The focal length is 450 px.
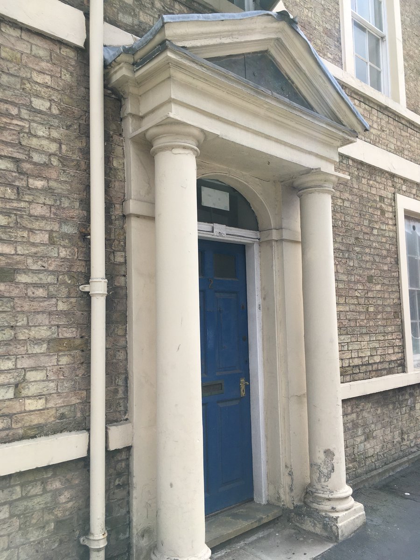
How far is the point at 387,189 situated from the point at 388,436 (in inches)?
118

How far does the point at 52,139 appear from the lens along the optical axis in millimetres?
2840

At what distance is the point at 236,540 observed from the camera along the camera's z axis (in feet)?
11.8

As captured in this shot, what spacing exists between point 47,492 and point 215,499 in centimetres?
163

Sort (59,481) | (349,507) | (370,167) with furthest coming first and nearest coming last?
(370,167) → (349,507) → (59,481)

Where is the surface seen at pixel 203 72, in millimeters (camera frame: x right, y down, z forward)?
(-40, -1327, 2893)

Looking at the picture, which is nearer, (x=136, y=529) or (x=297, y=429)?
(x=136, y=529)

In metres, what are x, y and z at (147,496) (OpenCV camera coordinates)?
(-0.41, 1.42, 2.96)

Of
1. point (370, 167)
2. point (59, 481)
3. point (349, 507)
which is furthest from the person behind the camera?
point (370, 167)

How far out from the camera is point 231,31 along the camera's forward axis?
318cm

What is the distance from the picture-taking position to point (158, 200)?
2.95 meters

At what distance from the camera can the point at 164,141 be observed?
2.94m

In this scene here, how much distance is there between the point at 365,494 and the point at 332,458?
120 centimetres

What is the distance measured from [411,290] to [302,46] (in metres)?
3.83

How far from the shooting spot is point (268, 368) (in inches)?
161

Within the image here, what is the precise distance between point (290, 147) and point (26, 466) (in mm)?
2938

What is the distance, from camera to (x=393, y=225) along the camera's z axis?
572 centimetres

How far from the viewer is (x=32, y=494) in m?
2.59

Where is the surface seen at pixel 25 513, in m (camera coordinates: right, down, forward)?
(-1.04, 1.32, 2.56)

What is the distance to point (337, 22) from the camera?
5.33m

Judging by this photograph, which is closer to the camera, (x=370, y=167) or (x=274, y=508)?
(x=274, y=508)

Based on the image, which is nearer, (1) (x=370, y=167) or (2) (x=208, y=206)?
(2) (x=208, y=206)

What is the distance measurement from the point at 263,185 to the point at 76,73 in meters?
1.85
